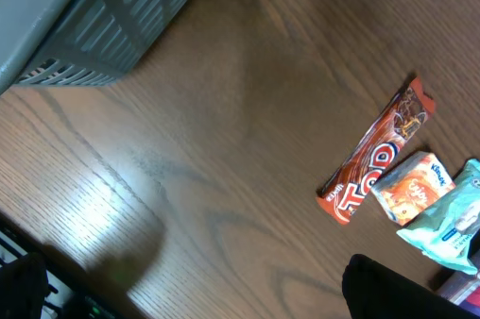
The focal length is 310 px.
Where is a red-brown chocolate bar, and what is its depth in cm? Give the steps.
Position in the image: (409, 109)
Edge pixels: (329, 212), (422, 92)
Size in pixels = √((422 − 329)² + (212 − 92)²) = 152 px
True size ≈ 17.0 cm
Distance = focal length × true size ÷ size in pixels = 310 × 17.0 ÷ 152 = 34.7 cm
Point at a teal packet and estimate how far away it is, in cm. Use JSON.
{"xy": [440, 232], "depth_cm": 33.6}
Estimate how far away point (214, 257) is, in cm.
37.9
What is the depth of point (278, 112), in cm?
35.8
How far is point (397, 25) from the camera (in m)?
0.346
